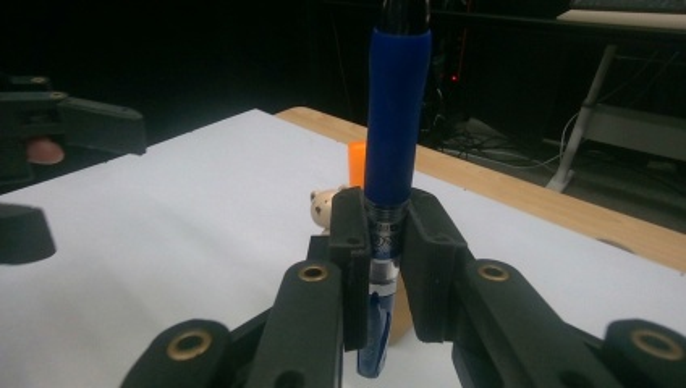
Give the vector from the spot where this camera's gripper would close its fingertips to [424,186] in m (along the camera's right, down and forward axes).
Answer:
(0.087, -0.015, 0.303)

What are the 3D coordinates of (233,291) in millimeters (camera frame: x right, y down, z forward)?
(-90, 81, 288)

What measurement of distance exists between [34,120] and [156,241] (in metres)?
0.18

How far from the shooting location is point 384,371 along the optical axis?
0.754 ft

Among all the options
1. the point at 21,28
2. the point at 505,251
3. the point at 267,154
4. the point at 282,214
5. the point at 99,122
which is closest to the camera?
the point at 99,122

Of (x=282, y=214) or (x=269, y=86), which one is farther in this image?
(x=269, y=86)

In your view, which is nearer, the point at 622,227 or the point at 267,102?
the point at 622,227

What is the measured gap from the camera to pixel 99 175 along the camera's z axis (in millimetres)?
442

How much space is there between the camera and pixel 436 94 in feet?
6.03

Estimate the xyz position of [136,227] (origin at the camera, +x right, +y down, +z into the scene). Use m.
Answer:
(-0.210, 0.034, 0.356)

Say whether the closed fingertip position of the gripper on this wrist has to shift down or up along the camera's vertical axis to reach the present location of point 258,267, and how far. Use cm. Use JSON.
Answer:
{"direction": "down", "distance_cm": 5.9}

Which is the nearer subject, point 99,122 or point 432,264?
point 432,264

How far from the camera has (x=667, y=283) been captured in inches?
11.42

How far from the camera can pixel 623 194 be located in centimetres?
152.3

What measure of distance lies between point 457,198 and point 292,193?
0.19 meters

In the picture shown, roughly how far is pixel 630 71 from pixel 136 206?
1864mm

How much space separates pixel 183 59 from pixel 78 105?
2.901ft

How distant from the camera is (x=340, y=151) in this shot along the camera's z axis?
1.617 ft

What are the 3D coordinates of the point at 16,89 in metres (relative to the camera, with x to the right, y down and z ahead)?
(-0.170, -0.054, 0.182)

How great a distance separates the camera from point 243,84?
114.0 cm

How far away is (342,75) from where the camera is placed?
1.45 m

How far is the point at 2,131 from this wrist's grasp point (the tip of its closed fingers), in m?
0.18

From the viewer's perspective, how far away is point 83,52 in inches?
29.89

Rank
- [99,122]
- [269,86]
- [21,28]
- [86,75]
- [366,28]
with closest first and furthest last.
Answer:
[99,122] < [21,28] < [86,75] < [269,86] < [366,28]

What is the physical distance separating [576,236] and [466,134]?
182.9 cm

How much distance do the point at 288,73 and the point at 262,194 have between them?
1.00m

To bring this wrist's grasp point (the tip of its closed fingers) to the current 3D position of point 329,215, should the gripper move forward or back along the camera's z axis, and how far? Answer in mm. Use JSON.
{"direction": "forward", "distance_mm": 103}
